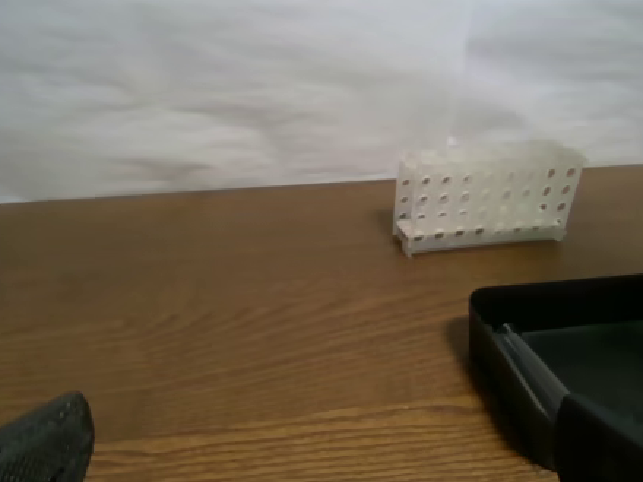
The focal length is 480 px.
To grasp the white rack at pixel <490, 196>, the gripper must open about four inches.
